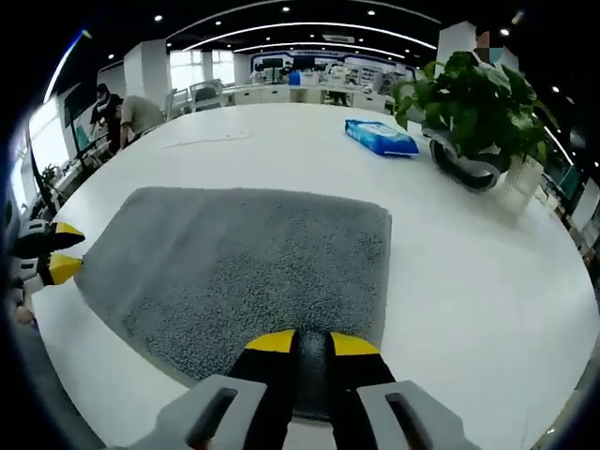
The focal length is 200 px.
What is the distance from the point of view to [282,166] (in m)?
0.293

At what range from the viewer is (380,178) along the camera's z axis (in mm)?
281

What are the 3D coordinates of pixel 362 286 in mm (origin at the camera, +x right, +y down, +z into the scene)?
(34, 30, 121)

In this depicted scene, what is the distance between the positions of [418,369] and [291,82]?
3155 mm

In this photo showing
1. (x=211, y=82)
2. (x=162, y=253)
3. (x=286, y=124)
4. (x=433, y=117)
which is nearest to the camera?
(x=162, y=253)

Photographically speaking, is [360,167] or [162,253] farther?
[360,167]

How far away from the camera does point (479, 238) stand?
0.199m

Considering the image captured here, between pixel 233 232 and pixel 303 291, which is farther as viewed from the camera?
pixel 233 232

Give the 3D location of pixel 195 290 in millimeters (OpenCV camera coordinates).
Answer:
(-78, 35, 119)

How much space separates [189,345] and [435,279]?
20.6 centimetres

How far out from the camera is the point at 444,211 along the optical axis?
9.22 inches

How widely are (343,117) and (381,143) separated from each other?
13.24 inches

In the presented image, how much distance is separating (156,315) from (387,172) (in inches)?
13.75

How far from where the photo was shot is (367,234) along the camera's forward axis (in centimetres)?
14.3

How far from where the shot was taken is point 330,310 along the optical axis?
0.112 metres

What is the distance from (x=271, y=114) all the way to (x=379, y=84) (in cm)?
260.6

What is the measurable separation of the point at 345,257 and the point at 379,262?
0.080ft

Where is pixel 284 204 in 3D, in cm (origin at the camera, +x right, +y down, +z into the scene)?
(-2.0, -2.9, 16.3)

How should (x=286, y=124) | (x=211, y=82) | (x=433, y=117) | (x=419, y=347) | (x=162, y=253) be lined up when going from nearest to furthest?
1. (x=419, y=347)
2. (x=162, y=253)
3. (x=433, y=117)
4. (x=286, y=124)
5. (x=211, y=82)

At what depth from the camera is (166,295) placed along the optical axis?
11.4 cm

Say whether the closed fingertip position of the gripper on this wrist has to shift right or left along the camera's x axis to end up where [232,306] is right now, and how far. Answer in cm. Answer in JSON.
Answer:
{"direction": "left", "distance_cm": 5.9}

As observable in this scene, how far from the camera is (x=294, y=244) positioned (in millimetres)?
139

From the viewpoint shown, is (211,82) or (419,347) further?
(211,82)

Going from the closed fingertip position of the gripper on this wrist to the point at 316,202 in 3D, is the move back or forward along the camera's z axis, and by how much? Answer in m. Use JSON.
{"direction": "forward", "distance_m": 0.035}

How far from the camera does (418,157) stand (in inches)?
14.78

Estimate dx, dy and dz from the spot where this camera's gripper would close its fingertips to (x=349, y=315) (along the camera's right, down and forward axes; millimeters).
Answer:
(13, -10, -18)

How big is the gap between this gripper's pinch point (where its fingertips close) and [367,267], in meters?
0.046
